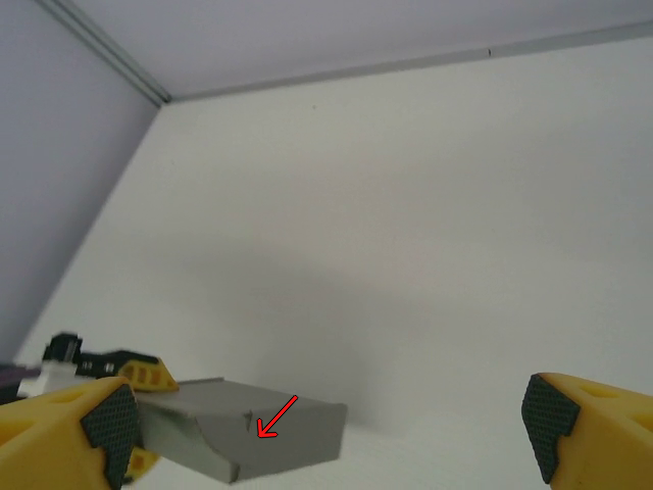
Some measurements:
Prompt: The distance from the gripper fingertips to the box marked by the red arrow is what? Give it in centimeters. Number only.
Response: 17

